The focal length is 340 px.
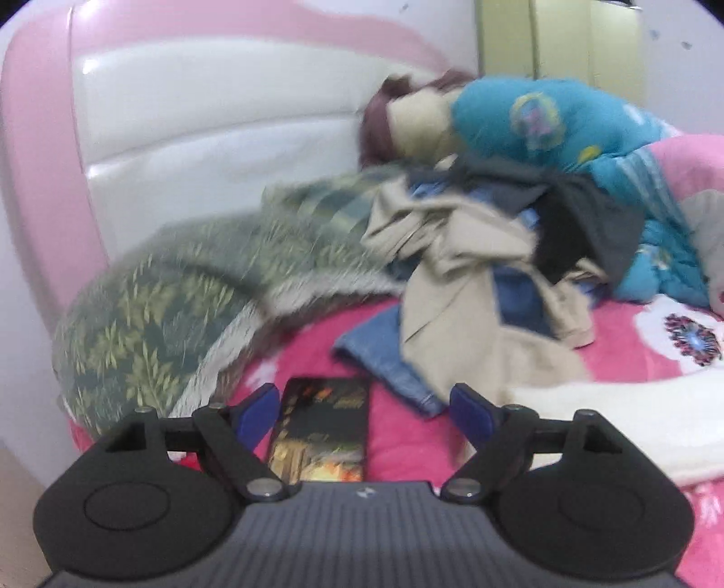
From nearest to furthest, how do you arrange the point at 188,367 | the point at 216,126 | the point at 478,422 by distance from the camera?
the point at 478,422 < the point at 188,367 < the point at 216,126

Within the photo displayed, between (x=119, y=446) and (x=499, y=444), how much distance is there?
3.83 inches

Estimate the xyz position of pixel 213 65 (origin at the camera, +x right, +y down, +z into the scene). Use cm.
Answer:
(-26.4, -42.4, 43.1)

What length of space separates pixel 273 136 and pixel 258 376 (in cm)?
50.6

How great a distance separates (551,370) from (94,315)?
42.0cm

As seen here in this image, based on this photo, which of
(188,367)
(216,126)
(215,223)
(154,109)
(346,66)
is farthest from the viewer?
(346,66)

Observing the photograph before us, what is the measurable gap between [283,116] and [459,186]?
0.401m

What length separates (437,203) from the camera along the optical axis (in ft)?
1.420

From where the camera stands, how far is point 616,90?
3.921ft

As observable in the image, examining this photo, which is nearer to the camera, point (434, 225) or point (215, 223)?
point (215, 223)

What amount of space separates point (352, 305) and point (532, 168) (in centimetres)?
32.9

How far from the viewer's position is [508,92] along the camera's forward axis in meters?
0.541

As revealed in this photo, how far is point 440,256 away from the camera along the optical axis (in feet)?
1.270

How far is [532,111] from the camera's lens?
521 mm

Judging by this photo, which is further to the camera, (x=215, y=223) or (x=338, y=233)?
(x=338, y=233)

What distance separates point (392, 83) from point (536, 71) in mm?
1312

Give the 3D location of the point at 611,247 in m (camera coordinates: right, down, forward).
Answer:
(0.351, -0.090, 0.387)

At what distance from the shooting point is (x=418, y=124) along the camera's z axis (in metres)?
0.694

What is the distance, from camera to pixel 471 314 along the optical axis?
349mm

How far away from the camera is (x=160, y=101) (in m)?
0.386

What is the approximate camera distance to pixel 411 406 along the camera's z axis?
0.276 meters

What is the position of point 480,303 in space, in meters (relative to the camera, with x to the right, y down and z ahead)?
(0.126, -0.008, 0.358)

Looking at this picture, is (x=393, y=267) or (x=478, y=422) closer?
(x=478, y=422)
